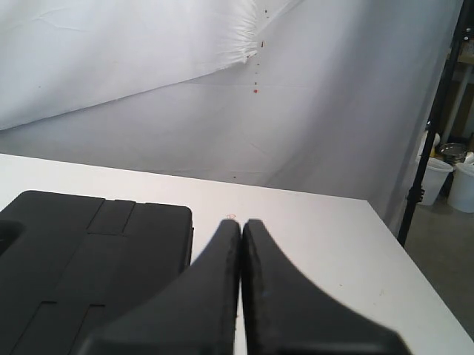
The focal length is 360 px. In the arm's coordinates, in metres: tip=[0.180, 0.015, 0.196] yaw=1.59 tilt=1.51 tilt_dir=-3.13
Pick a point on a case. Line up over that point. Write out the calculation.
Case: pixel (89, 259)
Spot straight below the gripper: below the picture
Gap right in the picture: about -0.120 m
Gap up in the picture: about 0.202 m
Picture right, in the arm's axes = (cos(yaw), sin(yaw)) = (cos(1.59), sin(1.59)) = (-0.019, 1.000)
Picture up, in the arm's axes = (-sin(yaw), cos(yaw)) = (-1.000, -0.019)
Move = gap right * picture right + gap up * picture up = -0.120 * (-0.019, 1.000) + 0.202 * (-1.000, -0.019) = (-0.200, -0.124) m
Target = tip + move = (0.180, 0.015) + (-0.200, -0.124) = (-0.020, -0.109) m
Distance to move = sqrt((-0.200)^2 + (-0.124)^2) = 0.235 m
Already lined up (within 0.02 m)? 0.235 >= 0.02, so no
